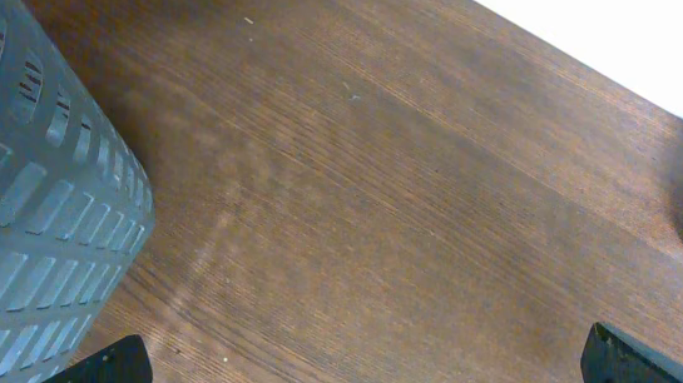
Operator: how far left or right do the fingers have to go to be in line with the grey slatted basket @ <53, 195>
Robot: Best guess: 13.4 cm left.
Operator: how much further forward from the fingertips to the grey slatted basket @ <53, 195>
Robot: Around 9.3 cm forward.
